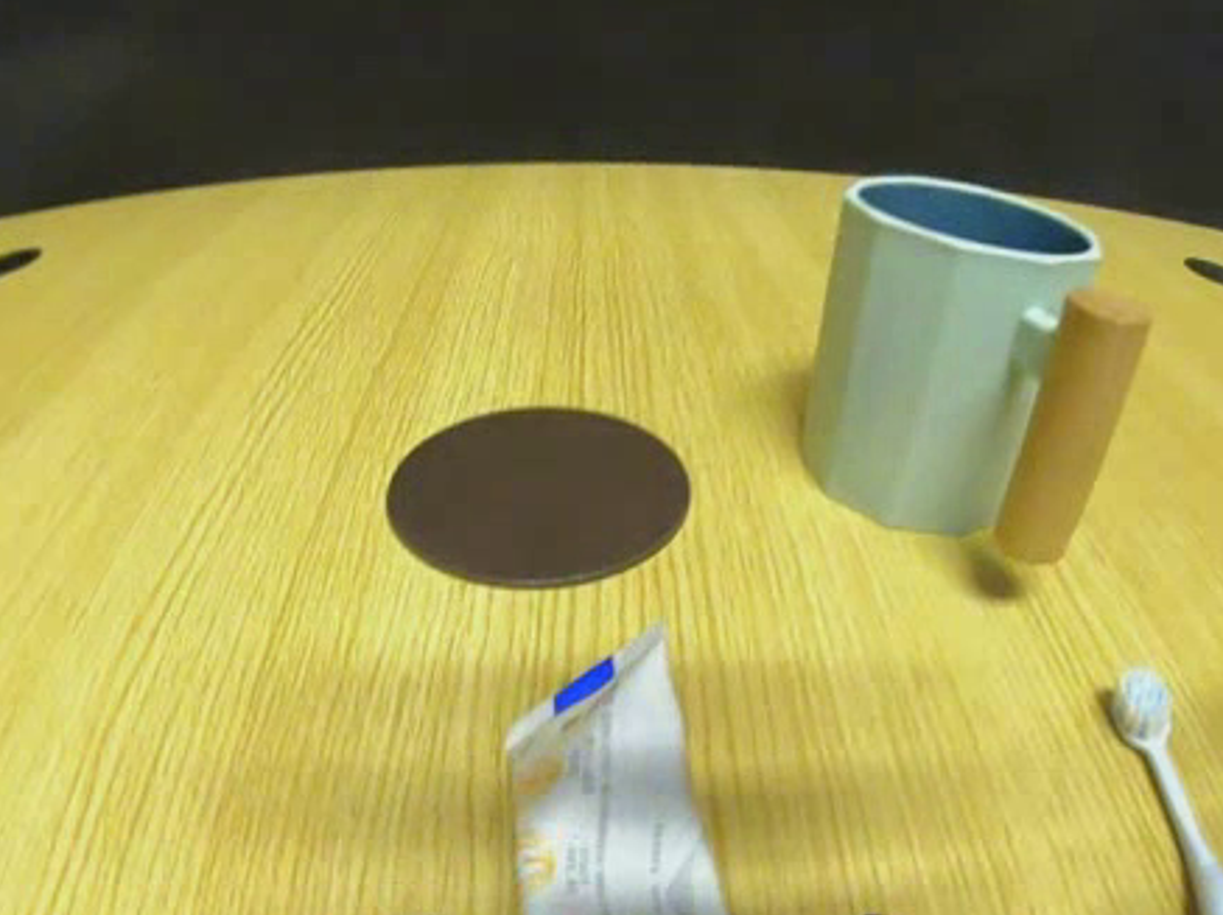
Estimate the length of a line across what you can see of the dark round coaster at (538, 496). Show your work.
True size ≈ 9.5 cm
Edges: (387, 498), (689, 498)
Apparent size = 689 - 387 = 302 px
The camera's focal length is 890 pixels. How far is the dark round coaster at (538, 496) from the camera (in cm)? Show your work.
Depth = focal length × true size / apparent size = 890 × 9.5 / 302 = 28.0 cm
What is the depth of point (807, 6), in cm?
40.4
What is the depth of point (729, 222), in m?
0.453
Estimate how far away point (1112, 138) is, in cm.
47.9
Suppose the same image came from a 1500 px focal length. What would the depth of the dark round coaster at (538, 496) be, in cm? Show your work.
Depth = focal length × true size / apparent size = 1500 × 9.5 / 302 = 47.2 cm
